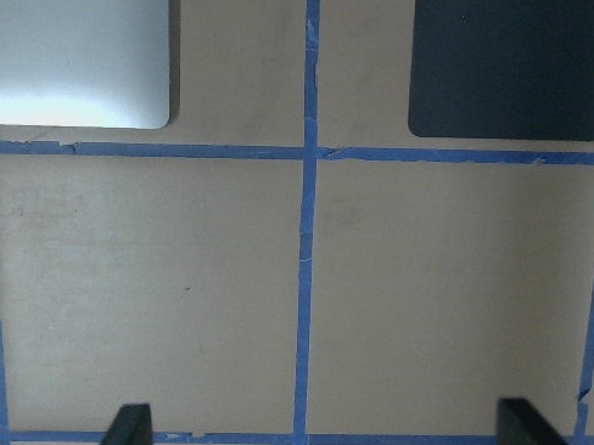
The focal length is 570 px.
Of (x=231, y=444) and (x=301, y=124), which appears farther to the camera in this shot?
(x=231, y=444)

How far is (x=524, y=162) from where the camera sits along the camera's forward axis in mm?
442

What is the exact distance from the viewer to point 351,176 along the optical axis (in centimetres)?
43.8

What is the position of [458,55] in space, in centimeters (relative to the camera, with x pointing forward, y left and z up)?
(42.3, -12.0, 12.5)

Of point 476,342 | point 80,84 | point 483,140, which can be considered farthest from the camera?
point 476,342

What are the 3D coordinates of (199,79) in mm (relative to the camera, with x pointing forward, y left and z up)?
(417, 73, 107)

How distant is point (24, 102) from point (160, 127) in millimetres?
100

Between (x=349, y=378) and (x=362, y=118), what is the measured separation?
0.21 metres

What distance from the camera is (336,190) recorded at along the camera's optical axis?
17.29 inches

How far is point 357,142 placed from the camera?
0.43 metres

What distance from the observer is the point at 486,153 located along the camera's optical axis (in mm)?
439

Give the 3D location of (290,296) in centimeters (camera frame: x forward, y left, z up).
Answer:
(45.4, 0.5, -5.9)

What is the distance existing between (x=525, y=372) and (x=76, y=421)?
37.3 centimetres

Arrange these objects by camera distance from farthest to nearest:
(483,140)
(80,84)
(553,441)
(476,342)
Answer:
(476,342) > (483,140) > (80,84) > (553,441)

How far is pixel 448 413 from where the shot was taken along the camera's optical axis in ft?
1.58

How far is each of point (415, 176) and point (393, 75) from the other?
7.9 centimetres

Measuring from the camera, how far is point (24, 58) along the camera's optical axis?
40.1 cm

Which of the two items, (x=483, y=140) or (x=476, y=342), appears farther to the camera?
(x=476, y=342)

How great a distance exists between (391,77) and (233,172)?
139 millimetres

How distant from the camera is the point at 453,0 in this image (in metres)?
0.41

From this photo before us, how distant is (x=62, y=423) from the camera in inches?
18.30

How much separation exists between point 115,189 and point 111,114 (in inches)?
2.23

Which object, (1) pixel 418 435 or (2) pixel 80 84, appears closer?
(2) pixel 80 84
